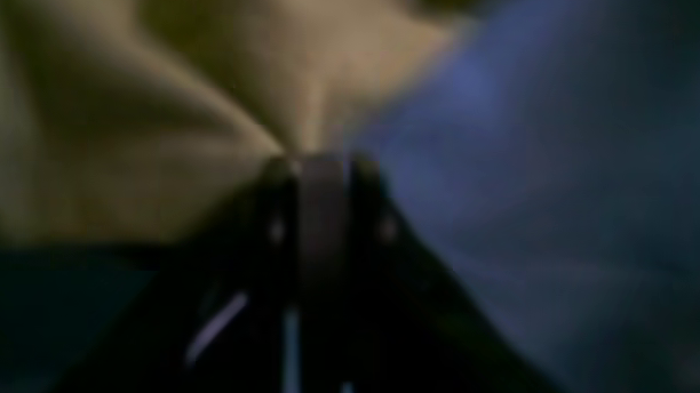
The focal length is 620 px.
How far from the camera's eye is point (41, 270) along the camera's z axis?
15.8 cm

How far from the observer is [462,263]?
0.205m

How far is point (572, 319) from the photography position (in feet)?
0.724

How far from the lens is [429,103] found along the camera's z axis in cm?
20.1

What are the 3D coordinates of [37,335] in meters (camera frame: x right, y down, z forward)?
(-0.083, 0.037, 0.158)

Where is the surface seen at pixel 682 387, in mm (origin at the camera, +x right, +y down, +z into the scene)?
(127, 74, 239)

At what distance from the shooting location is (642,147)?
0.232 m

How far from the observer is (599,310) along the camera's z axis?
0.225m

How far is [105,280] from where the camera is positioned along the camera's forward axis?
0.164 m

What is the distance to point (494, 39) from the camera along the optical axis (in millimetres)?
209

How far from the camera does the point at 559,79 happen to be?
21.9cm

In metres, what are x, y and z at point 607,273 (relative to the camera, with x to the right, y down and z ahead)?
(0.092, 0.028, 0.226)

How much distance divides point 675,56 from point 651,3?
2.1cm
